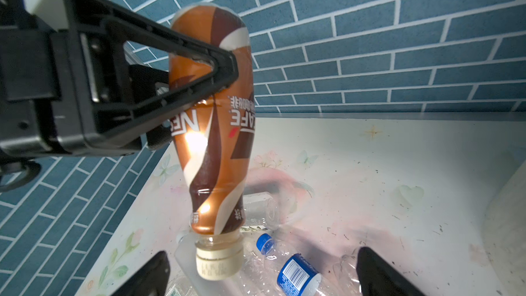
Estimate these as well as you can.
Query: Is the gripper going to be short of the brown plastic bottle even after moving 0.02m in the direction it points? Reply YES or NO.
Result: YES
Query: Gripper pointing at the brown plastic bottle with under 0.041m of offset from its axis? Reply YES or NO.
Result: NO
